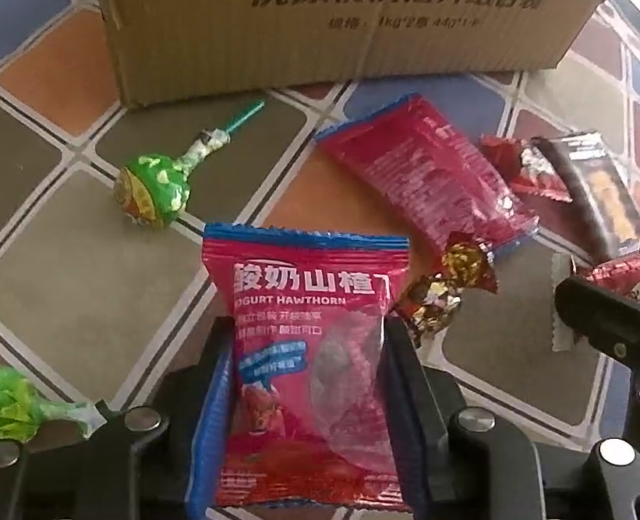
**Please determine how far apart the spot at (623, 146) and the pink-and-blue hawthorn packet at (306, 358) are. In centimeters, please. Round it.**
23 cm

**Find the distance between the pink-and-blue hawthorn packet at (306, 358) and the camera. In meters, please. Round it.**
0.11 m

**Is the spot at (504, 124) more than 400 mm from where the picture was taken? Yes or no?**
no

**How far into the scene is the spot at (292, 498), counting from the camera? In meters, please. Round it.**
0.10 m

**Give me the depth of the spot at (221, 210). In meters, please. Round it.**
0.17 m

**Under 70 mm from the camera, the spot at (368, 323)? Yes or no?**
no

